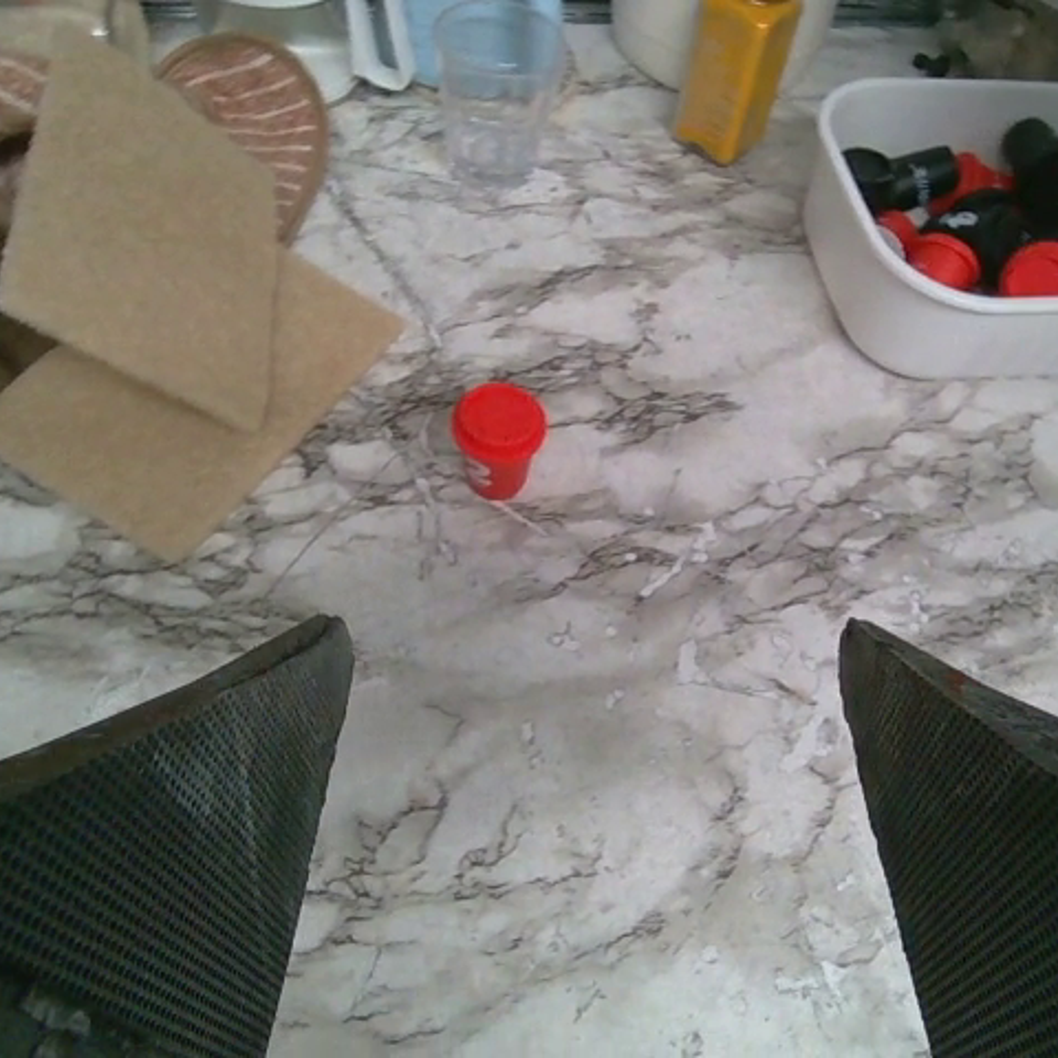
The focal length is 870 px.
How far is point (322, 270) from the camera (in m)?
0.41
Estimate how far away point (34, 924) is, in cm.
6.9
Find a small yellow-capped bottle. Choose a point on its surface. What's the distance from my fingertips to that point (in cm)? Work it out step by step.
Where the fingertips would meet: pixel (564, 636), depth ≈ 15.0 cm
Small yellow-capped bottle: pixel (741, 34), depth ≈ 42.6 cm
Ahead = object depth − fingertip depth = 42.6 − 15.0 = 27.6 cm
Right of the fingertips ≈ 7.6 cm
Down from the fingertips ≈ -26.6 cm
Distance = √(ahead² + right² + down²) = √(27.6² + 7.6² + (-26.6)²) = 39.1 cm
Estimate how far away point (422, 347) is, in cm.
39.0
